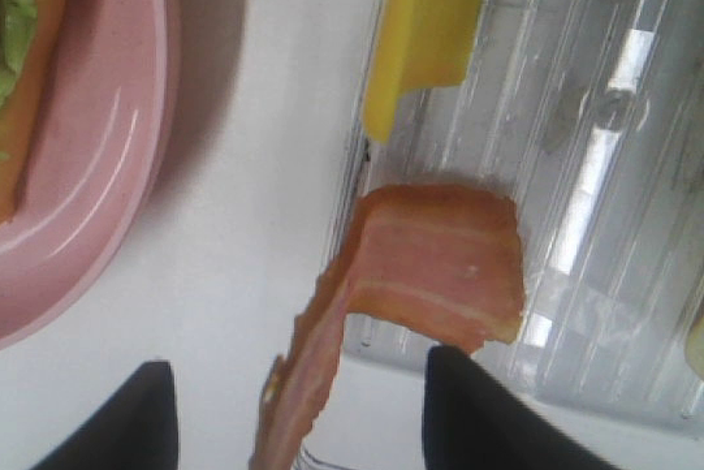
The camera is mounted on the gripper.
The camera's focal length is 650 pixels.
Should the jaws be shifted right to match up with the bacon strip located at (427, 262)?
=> yes
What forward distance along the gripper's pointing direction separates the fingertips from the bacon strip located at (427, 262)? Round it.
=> Looks like 0.07 m.
